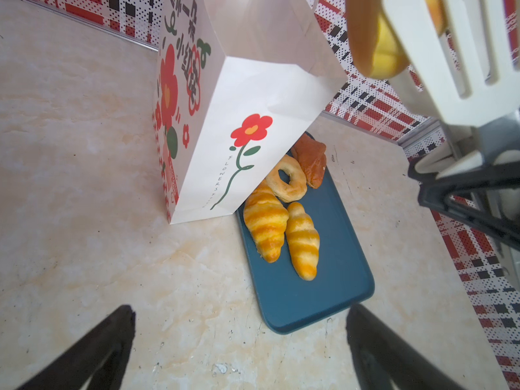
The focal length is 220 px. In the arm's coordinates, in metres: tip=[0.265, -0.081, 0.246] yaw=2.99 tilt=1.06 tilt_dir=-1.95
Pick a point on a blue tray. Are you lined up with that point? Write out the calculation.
Blue tray: pixel (329, 293)
Going straight down, the gripper lands at: (168, 332)
Offset right in the picture ~ 0.274 m
Offset up in the picture ~ 0.058 m
Picture right, in the arm's axes = (cos(yaw), sin(yaw)) = (cos(2.99), sin(2.99)) = (-0.989, 0.151)
Picture up, in the arm's axes = (-sin(yaw), cos(yaw)) = (-0.151, -0.989)
Move = offset right * picture right + offset up * picture up = 0.274 * (-0.989, 0.151) + 0.058 * (-0.151, -0.989) = (-0.280, -0.016) m
Target = tip + move = (0.265, -0.081) + (-0.280, -0.016) = (-0.015, -0.097) m
Length of the move = sqrt((-0.280)**2 + (-0.016)**2) = 0.280 m
Lined up (within 0.02 m)? 0.280 >= 0.02, so no
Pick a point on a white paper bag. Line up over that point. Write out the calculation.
White paper bag: pixel (241, 135)
Going straight down, the gripper lands at: (168, 332)
Offset right in the picture ~ 0.016 m
Offset up in the picture ~ 0.140 m
Picture right, in the arm's axes = (cos(yaw), sin(yaw)) = (cos(2.99), sin(2.99)) = (-0.989, 0.151)
Picture up, in the arm's axes = (-sin(yaw), cos(yaw)) = (-0.151, -0.989)
Move = offset right * picture right + offset up * picture up = 0.016 * (-0.989, 0.151) + 0.140 * (-0.151, -0.989) = (-0.037, -0.136) m
Target = tip + move = (0.265, -0.081) + (-0.037, -0.136) = (0.228, -0.217) m
Length of the move = sqrt((-0.037)**2 + (-0.136)**2) = 0.141 m
Lined up before moving (within 0.02 m)? 0.141 >= 0.02, so no
